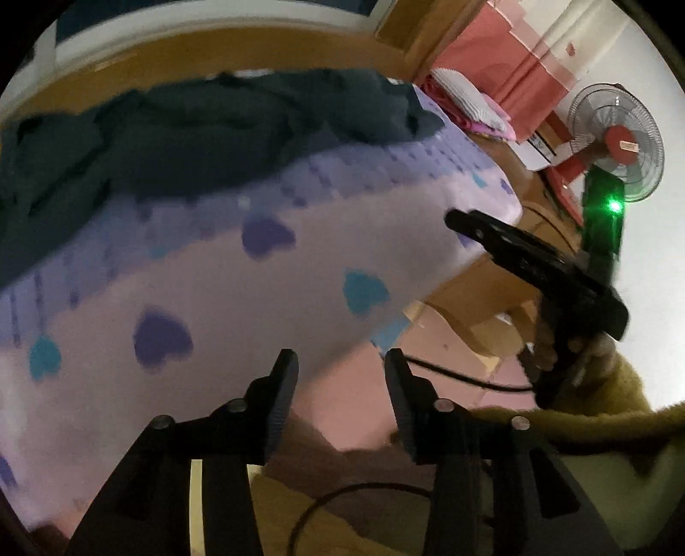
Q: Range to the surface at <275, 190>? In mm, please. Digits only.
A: 212
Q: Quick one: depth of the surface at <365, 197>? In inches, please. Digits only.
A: 9.8
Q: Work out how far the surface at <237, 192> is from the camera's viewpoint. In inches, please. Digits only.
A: 7.8
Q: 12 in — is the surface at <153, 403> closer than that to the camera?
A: yes
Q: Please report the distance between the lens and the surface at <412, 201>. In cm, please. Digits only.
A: 27.6
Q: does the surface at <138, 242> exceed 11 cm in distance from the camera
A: yes
